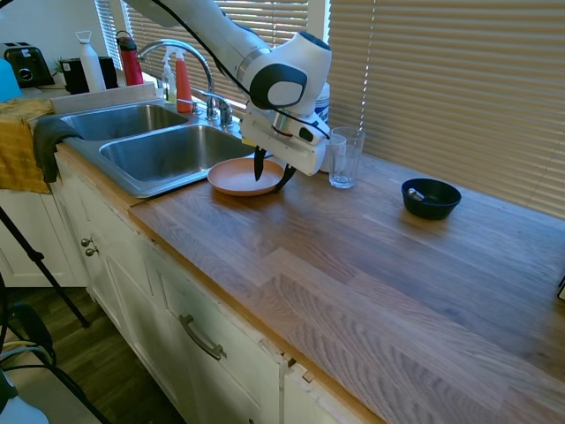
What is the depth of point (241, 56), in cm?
59.0
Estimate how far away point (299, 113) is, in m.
0.669
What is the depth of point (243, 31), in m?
0.615
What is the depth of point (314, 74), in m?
0.619
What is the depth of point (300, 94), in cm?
61.4
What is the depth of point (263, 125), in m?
0.747
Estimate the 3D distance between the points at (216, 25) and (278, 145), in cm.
25.9
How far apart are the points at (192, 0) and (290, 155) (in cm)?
37.7
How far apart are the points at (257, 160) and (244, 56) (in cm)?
26.2
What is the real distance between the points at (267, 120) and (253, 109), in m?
0.041
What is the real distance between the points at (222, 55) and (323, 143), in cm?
25.6
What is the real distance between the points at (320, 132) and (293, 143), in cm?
6.7
